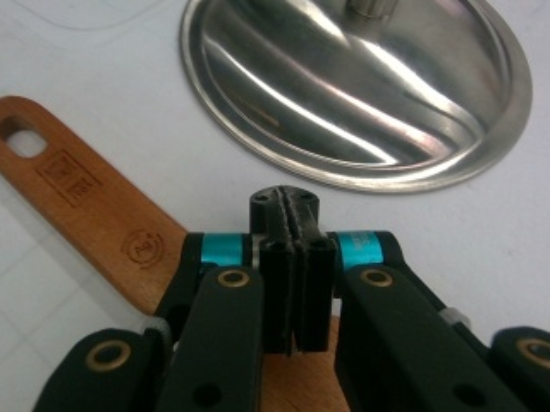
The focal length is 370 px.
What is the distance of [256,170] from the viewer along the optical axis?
0.425 feet

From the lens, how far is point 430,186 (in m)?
0.134

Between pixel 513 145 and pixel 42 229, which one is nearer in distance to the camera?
pixel 42 229

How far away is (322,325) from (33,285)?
83 mm

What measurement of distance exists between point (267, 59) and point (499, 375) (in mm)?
129

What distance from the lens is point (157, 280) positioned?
9.9 centimetres

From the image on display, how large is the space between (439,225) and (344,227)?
0.033 meters

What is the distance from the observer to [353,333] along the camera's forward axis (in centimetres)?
6.4

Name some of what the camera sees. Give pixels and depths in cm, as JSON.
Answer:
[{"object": "handle", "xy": [85, 206], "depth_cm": 10.6}]

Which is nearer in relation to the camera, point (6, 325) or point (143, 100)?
point (6, 325)

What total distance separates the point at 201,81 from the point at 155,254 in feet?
0.240

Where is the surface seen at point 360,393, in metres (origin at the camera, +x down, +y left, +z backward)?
(0.032, -0.014, -0.064)

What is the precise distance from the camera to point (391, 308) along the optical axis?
0.191ft

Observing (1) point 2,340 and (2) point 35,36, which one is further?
(2) point 35,36

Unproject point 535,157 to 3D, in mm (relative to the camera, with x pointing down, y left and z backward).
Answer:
(-19, -98, -150)

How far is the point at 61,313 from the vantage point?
0.099m

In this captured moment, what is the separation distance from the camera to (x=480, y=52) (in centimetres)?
16.3

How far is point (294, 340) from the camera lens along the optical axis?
0.077 m
